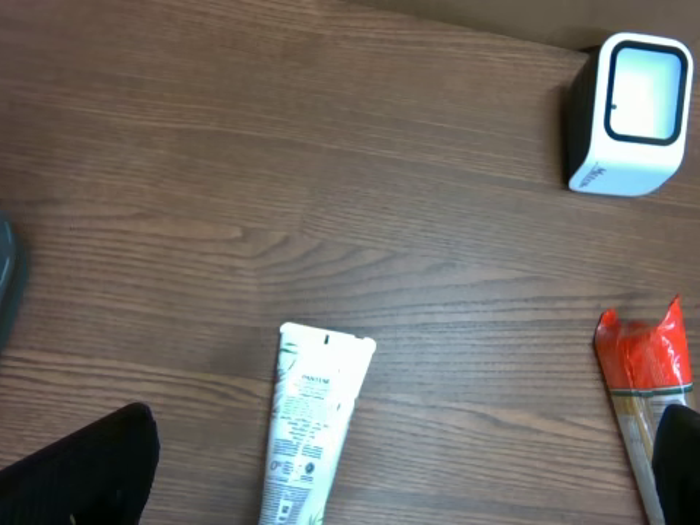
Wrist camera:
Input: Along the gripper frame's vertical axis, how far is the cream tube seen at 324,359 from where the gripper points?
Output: down by 6.2 inches
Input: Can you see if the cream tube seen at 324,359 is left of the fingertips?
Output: yes
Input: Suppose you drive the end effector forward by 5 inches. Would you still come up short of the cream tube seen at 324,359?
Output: yes
